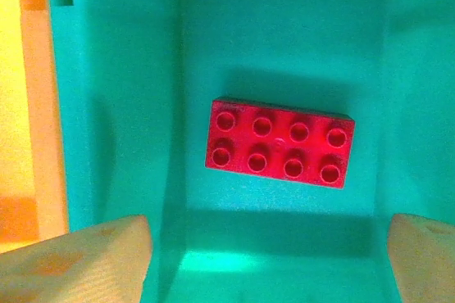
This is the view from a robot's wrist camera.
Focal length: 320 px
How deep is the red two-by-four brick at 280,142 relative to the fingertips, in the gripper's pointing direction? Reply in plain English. Projected onto the approach axis, the distance from the fingertips to the red two-by-four brick at 280,142 comes to 53 mm.
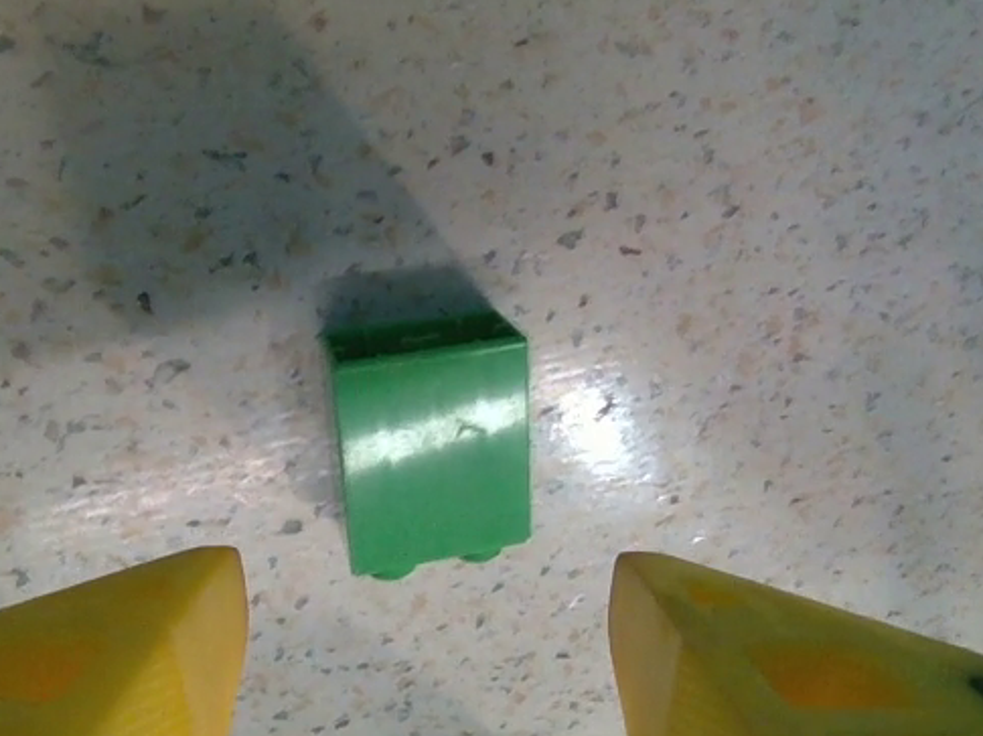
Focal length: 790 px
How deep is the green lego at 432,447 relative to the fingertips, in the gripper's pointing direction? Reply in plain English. Projected onto the approach axis, the distance from the fingertips to the green lego at 432,447 comes to 34 mm.
